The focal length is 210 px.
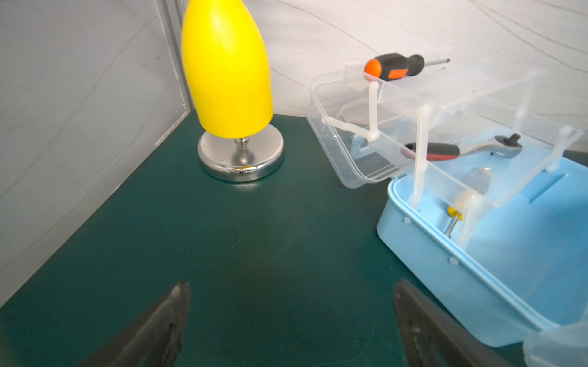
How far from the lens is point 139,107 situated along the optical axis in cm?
36.8

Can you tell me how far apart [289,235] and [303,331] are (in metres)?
0.094

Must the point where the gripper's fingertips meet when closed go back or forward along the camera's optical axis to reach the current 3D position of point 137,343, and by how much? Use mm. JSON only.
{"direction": "back", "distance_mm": 31}

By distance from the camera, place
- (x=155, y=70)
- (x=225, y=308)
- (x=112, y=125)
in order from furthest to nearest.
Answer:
(x=155, y=70), (x=112, y=125), (x=225, y=308)

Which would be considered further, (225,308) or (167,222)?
(167,222)

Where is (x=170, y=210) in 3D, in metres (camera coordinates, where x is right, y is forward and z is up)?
(-0.160, 0.271, -0.039)

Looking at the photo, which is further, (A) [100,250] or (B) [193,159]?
(B) [193,159]

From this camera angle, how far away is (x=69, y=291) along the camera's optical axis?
0.646 ft

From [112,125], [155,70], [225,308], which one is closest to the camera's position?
[225,308]

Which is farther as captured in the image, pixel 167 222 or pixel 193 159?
pixel 193 159

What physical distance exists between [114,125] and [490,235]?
0.565 meters

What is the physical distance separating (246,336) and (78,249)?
20.8 centimetres

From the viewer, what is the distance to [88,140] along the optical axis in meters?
0.290

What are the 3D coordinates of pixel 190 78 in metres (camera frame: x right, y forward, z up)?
(-0.098, 0.199, 0.091)

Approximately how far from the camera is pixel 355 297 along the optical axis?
8.21 inches

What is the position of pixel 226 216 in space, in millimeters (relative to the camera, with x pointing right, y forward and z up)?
(-86, 269, -47)

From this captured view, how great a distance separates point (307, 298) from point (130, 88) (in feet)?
1.336

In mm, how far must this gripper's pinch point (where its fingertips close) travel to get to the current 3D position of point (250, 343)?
123

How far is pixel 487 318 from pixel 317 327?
140mm

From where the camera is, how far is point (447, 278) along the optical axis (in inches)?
7.37

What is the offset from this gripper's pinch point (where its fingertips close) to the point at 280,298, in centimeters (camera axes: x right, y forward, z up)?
(-1.2, 10.9, -6.1)

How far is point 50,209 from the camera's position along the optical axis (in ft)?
0.831

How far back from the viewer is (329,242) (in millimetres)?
251

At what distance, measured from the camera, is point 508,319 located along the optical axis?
15.2cm

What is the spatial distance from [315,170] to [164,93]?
0.344 metres

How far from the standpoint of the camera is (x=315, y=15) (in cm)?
35.5

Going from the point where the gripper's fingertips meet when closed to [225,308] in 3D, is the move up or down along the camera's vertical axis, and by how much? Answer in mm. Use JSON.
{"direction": "down", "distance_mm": 65}
